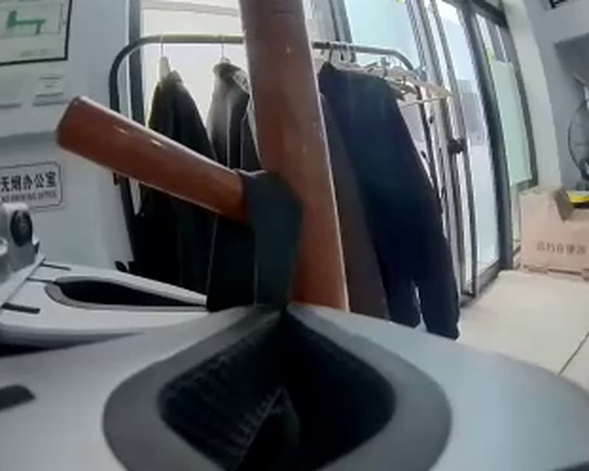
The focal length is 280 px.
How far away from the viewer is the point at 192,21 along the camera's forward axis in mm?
891

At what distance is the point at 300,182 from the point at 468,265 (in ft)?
7.209

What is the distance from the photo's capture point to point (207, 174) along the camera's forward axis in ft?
0.353

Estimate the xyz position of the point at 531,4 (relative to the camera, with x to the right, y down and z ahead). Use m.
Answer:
(2.711, -2.365, 1.964)

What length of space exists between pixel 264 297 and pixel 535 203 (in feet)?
8.659

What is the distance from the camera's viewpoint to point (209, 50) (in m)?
0.647

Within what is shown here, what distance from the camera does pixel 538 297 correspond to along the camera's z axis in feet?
5.537

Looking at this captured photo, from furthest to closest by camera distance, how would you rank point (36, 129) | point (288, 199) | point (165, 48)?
point (165, 48)
point (36, 129)
point (288, 199)

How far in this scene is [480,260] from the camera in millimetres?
2084

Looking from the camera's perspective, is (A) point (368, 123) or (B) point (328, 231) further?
(A) point (368, 123)

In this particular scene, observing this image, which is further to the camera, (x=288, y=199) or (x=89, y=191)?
(x=89, y=191)

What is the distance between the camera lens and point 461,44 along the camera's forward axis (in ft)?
5.764

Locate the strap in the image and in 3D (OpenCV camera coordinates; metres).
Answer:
(269, 226), at (-0.010, -0.004, 0.114)

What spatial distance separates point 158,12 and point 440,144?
1.673m

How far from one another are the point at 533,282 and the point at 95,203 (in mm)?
2681

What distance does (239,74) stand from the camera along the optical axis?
1.770 feet

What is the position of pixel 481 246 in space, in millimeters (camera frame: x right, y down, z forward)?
(1475, 144, 2080)

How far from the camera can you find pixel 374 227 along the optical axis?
2.093ft
